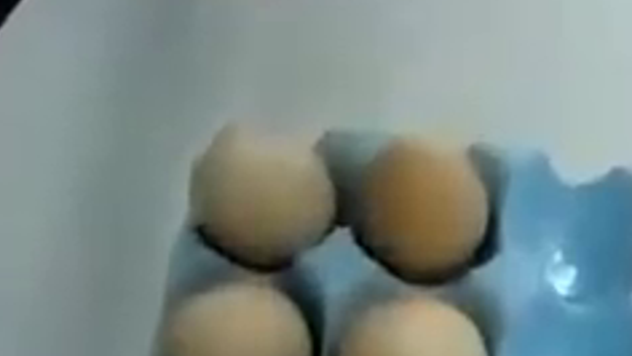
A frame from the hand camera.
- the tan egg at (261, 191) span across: 0.042 m.
